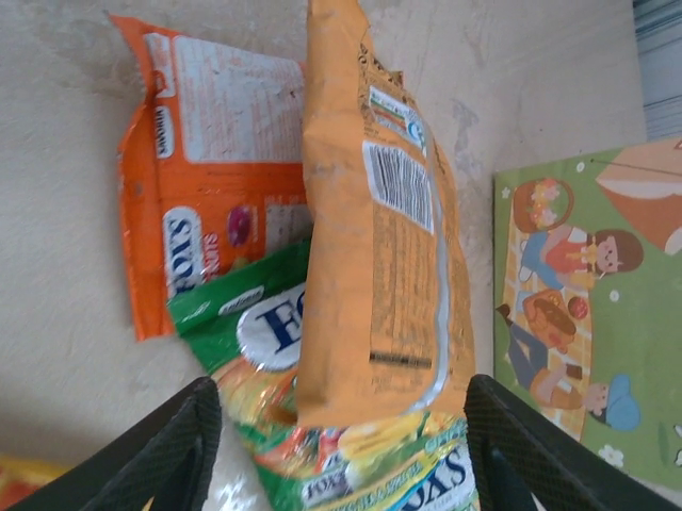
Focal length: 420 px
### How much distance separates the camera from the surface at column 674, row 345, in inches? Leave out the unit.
9.2

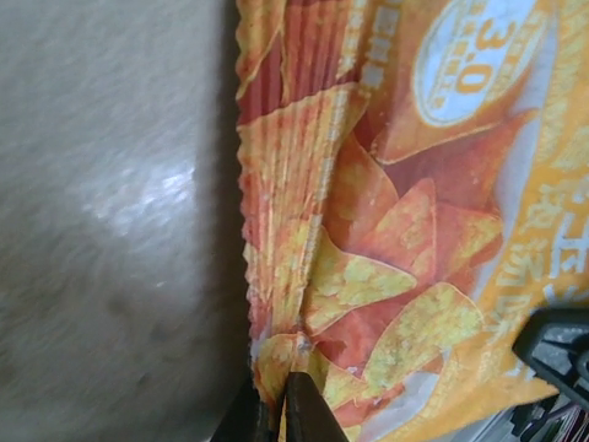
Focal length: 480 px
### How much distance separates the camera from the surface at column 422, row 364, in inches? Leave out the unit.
4.4

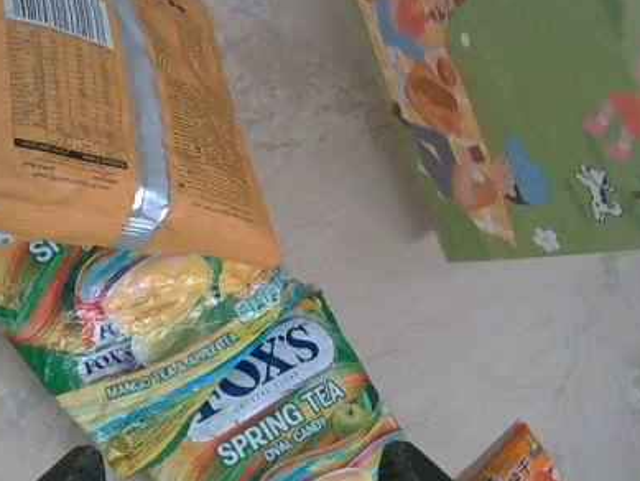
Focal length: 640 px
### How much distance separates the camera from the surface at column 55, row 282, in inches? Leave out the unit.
10.3

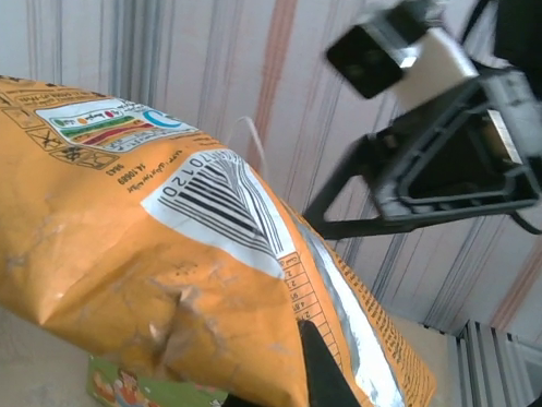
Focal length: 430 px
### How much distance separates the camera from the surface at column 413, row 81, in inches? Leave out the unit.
9.4

